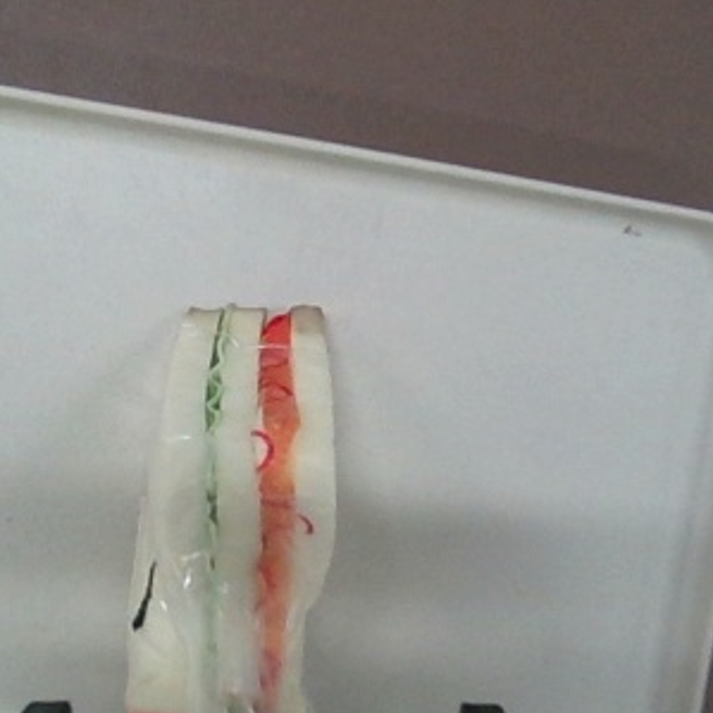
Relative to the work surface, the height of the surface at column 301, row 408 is thirty-five millimetres.
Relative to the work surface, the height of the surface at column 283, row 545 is seventy-three millimetres.
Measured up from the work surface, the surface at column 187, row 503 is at fifty-eight millimetres.
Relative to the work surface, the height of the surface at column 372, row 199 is zero millimetres.
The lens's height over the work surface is three hundred eighteen millimetres.
